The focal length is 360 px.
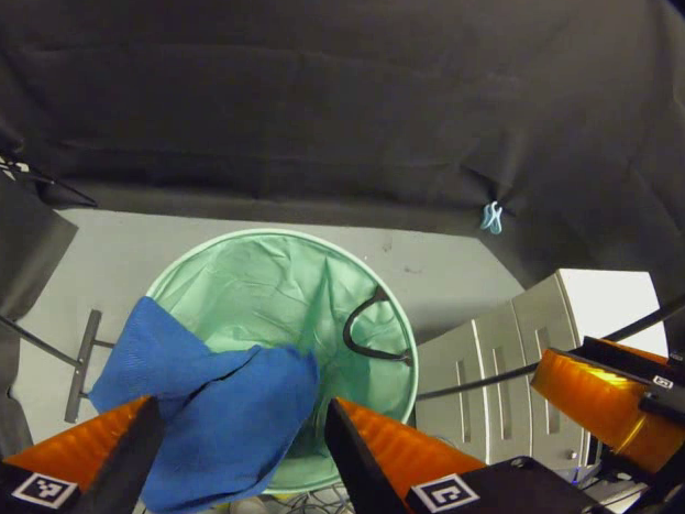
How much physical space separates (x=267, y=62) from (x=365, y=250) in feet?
2.321

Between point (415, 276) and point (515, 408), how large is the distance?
639 mm

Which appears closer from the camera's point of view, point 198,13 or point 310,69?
point 198,13

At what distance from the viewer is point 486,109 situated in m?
0.717

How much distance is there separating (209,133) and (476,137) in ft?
2.145

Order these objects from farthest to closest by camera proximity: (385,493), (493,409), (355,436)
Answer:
1. (493,409)
2. (355,436)
3. (385,493)

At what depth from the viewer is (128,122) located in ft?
2.056

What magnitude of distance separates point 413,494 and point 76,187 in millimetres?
1060

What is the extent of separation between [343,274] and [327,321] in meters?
0.111

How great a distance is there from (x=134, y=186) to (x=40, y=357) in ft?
1.953

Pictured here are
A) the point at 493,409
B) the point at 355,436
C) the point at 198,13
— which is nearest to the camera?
the point at 355,436

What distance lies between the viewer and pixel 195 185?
86.7 centimetres

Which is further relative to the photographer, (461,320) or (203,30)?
(461,320)

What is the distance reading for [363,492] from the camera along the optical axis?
0.312 ft

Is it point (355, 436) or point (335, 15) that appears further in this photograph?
point (335, 15)

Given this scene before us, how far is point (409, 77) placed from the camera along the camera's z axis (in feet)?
2.112

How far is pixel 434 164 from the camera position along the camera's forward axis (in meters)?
0.903

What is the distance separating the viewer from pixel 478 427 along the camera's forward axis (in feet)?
1.967

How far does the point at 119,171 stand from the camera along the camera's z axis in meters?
0.750

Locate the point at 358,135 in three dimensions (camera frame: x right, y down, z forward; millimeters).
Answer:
(52, -324, 799)

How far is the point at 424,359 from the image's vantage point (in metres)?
0.837

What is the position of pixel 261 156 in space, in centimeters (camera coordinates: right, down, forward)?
(-19.2, -28.2, 81.9)

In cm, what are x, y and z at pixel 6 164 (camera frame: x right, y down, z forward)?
(-83.0, -28.0, 55.3)
